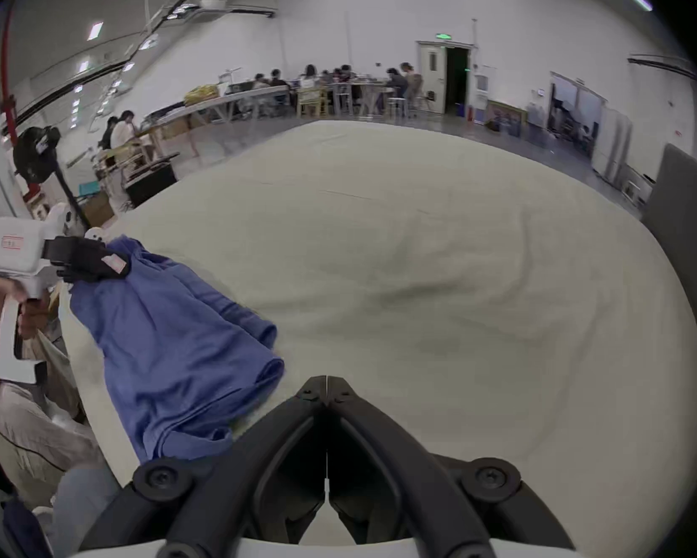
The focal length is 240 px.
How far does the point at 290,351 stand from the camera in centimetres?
23.5

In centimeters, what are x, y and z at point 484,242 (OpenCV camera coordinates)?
(22.8, -6.0, 36.1)

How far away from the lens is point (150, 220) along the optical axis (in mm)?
474

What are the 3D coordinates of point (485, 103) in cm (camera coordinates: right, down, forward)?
(384.0, -471.1, 472.3)

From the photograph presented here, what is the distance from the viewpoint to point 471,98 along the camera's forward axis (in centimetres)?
488.3

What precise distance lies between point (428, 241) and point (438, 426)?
0.265m

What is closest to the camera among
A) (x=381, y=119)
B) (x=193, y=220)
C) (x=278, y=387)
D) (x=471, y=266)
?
(x=278, y=387)

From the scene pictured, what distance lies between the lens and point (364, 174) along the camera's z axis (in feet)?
1.808

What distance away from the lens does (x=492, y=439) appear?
164 mm

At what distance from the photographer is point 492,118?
15.671ft

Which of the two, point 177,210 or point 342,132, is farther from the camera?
point 342,132

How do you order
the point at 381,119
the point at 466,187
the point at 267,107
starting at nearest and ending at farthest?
the point at 466,187
the point at 381,119
the point at 267,107

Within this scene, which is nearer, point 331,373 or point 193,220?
point 331,373

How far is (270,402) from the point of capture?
0.199 meters

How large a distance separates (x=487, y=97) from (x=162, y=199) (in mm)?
7567

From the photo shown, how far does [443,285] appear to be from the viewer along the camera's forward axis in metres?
0.297

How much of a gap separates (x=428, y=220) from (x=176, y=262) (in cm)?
44.6

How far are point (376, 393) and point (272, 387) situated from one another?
0.099 metres

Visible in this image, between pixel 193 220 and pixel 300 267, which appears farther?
pixel 193 220

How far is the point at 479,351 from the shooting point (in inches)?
9.04

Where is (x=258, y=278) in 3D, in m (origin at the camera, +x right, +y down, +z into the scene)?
(-0.121, -0.001, 0.308)

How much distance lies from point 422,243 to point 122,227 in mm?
779

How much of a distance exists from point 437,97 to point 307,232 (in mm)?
7643
